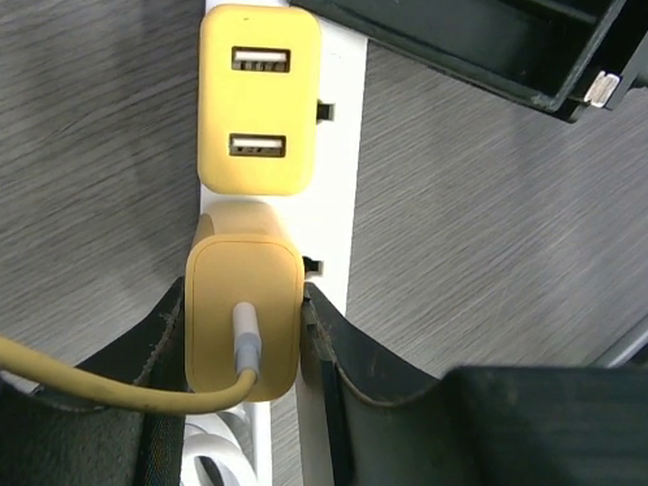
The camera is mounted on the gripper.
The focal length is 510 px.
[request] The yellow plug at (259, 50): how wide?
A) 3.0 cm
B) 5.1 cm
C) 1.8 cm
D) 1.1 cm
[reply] A
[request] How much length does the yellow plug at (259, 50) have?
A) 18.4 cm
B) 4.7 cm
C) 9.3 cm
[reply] B
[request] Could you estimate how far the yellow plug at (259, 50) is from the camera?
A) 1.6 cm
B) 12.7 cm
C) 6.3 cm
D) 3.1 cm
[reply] B
